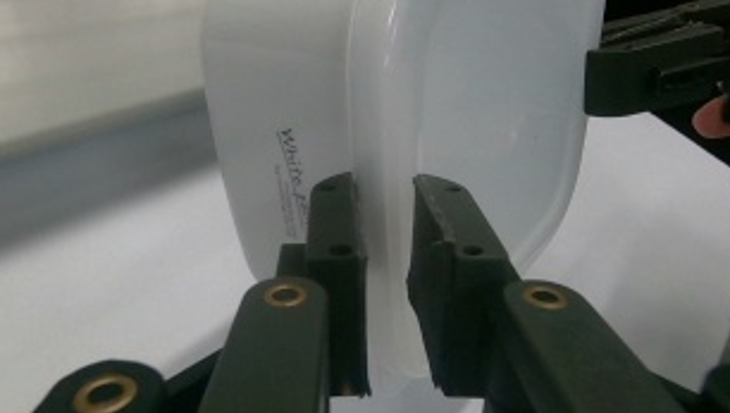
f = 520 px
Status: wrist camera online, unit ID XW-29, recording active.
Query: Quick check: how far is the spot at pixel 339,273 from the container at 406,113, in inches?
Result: It's about 1.9 inches.
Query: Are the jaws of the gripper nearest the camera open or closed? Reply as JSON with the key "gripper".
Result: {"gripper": "open"}
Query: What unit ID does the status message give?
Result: XW-29
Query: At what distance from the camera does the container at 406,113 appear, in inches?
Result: I'd say 4.6 inches.
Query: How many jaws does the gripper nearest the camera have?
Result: two
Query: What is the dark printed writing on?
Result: the white plastic container
